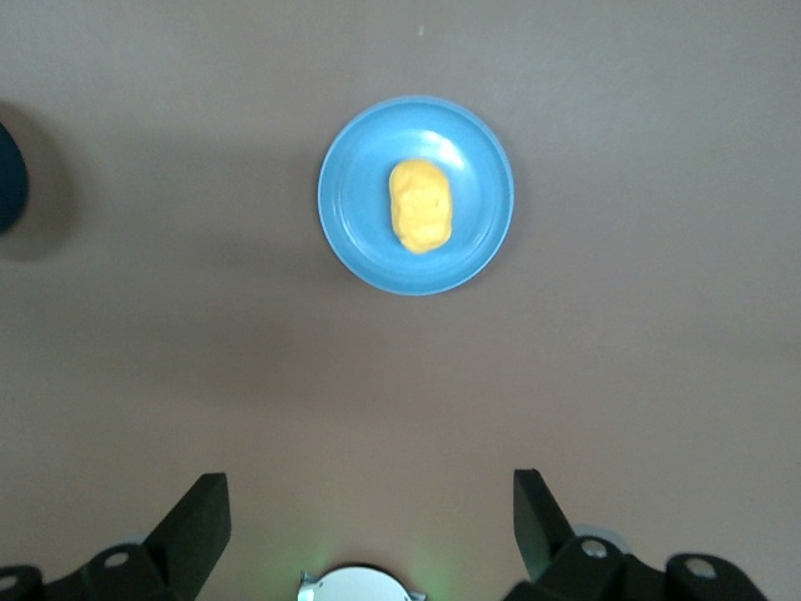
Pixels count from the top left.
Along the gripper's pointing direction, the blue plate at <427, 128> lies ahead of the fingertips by 0.339 meters.
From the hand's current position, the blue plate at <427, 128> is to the right.
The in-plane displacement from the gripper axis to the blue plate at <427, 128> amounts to 0.037 meters right and 0.194 meters up.
